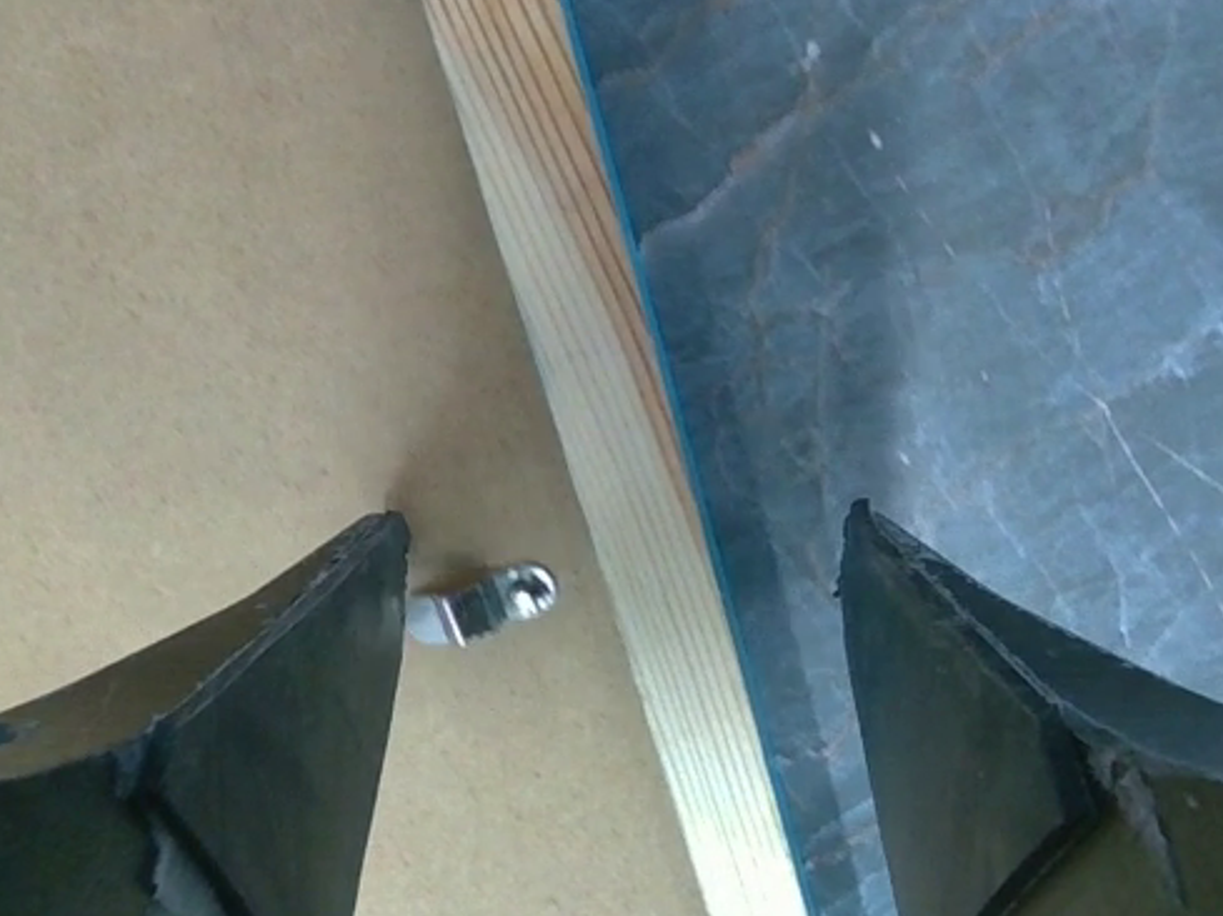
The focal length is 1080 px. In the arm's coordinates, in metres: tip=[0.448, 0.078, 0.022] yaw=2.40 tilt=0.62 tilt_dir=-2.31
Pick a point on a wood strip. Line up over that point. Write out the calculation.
Wood strip: pixel (541, 236)
Spot straight below the gripper: (624, 518)
Gap right in the picture: about -0.010 m
Gap up in the picture: about 0.041 m
Picture right, in the arm's axes = (cos(yaw), sin(yaw)) = (cos(2.40), sin(2.40)) = (-0.737, 0.675)
Picture up, in the arm's axes = (-sin(yaw), cos(yaw)) = (-0.675, -0.737)
Move = gap right * picture right + gap up * picture up = -0.010 * (-0.737, 0.675) + 0.041 * (-0.675, -0.737) = (-0.020, -0.037) m
New position = tip + move = (0.448, 0.078) + (-0.020, -0.037) = (0.428, 0.041) m
Length of the move = sqrt((-0.020)^2 + (-0.037)^2) = 0.042 m
Lined up before moving (within 0.02 m)? 0.042 >= 0.02, so no
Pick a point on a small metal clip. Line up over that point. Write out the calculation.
Small metal clip: pixel (458, 611)
Spot straight below the gripper: (624, 518)
Gap right in the picture: about -0.024 m
Gap up in the picture: about -0.014 m
Picture right, in the arm's axes = (cos(yaw), sin(yaw)) = (cos(2.40), sin(2.40)) = (-0.737, 0.675)
Picture up, in the arm's axes = (-sin(yaw), cos(yaw)) = (-0.675, -0.737)
Move = gap right * picture right + gap up * picture up = -0.024 * (-0.737, 0.675) + (-0.014) * (-0.675, -0.737) = (0.027, -0.006) m
New position = tip + move = (0.448, 0.078) + (0.027, -0.006) = (0.475, 0.072) m
Length of the move = sqrt(0.027^2 + (-0.006)^2) = 0.028 m
Lined up before moving (within 0.02 m)? 0.028 >= 0.02, so no
